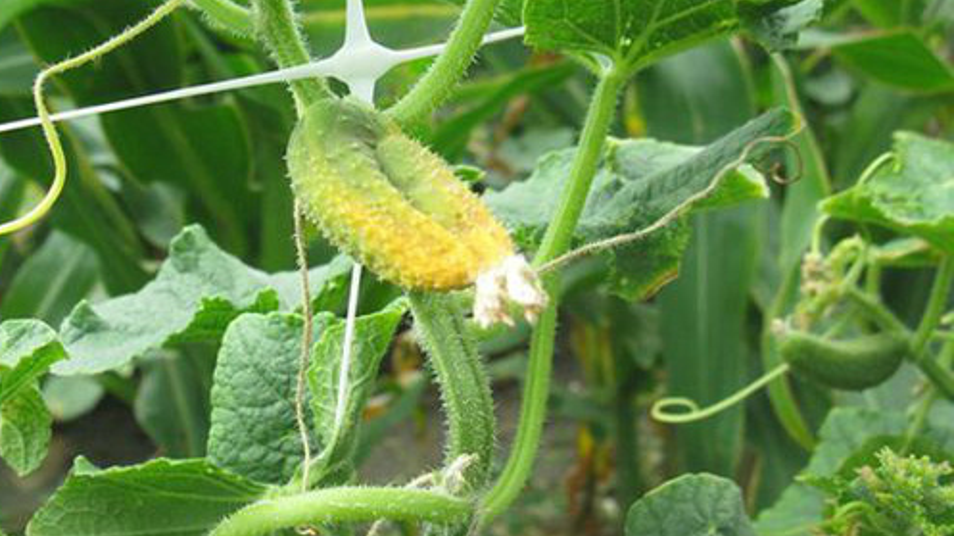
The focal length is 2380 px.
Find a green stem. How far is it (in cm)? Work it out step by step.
Position in the image: (551, 279)
Edge pixels: (498, 513), (617, 68)
Size in pixels = √((617 - 498)² + (513 - 68)²) = 461 px
Real size ≈ 14.9 cm
Depth = focal length × real size / size in pixels = 2380 × 14.9 / 461 = 76.9 cm
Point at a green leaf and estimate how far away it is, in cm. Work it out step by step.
Position in the image: (643, 198)
Edge pixels: (517, 233), (789, 129)
Size in pixels = √((789 - 517)² + (233 - 129)²) = 291 px
Real size ≈ 10.2 cm
Depth = focal length × real size / size in pixels = 2380 × 10.2 / 291 = 83.4 cm
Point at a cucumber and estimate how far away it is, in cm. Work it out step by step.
Position in the image: (390, 200)
Edge pixels: (296, 125), (482, 271)
Size in pixels = √((482 - 296)² + (271 - 125)²) = 236 px
Real size ≈ 6.4 cm
Depth = focal length × real size / size in pixels = 2380 × 6.4 / 236 = 64.5 cm
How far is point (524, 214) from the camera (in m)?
0.87
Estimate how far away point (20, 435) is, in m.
0.78
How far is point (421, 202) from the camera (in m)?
0.65
